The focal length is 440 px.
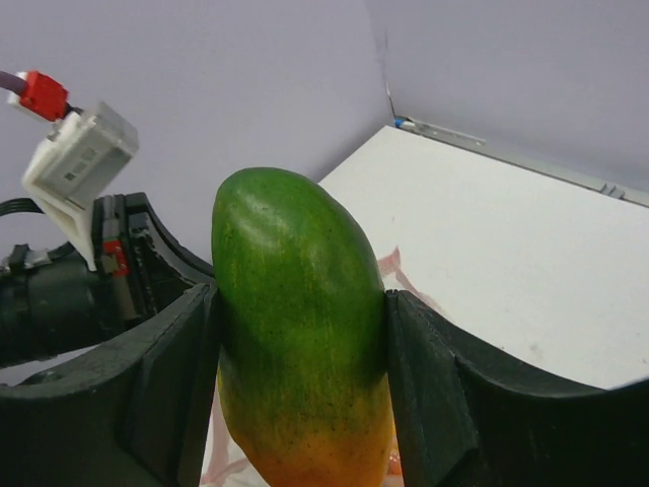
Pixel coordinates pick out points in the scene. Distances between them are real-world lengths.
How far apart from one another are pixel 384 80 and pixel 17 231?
679 millimetres

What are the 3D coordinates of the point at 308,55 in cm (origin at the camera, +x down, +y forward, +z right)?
(-31.6, 73.6, -2.7)

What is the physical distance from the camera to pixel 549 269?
0.567 metres

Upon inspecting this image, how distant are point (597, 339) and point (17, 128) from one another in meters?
0.721

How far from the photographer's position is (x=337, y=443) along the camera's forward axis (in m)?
0.127

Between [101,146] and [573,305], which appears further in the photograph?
[573,305]

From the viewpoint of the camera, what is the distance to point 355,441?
5.07 inches

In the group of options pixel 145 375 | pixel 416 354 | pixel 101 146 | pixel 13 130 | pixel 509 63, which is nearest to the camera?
pixel 145 375

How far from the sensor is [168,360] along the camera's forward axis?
0.089 metres

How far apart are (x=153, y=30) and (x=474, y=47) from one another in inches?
18.10

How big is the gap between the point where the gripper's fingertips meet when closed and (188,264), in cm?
13.1

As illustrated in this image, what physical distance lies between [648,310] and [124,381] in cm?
58.0

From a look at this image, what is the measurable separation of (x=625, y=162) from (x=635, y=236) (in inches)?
4.44

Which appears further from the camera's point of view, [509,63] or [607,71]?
[509,63]

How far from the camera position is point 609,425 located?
0.043 m

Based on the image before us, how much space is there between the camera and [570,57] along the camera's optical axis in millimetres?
563

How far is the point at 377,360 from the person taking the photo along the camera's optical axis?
13.1 cm

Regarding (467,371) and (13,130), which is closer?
(467,371)

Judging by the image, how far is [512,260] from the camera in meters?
0.593

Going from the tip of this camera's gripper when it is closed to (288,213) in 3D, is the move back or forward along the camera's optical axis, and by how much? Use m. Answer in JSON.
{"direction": "back", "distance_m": 0.021}

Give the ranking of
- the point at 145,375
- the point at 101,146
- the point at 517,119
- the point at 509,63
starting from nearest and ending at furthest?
the point at 145,375, the point at 101,146, the point at 509,63, the point at 517,119

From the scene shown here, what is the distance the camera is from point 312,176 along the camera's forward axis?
856 millimetres

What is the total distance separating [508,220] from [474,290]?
5.18 inches

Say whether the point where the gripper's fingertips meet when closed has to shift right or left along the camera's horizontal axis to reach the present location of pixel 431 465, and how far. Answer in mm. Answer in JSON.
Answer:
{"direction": "right", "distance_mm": 30}

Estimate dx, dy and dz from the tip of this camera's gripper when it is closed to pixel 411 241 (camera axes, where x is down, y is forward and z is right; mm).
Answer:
(-20, 522, 138)

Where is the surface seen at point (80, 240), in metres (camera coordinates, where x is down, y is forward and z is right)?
(-0.001, 0.199, -0.113)

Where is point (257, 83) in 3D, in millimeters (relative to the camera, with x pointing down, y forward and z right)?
(-255, 700, -108)
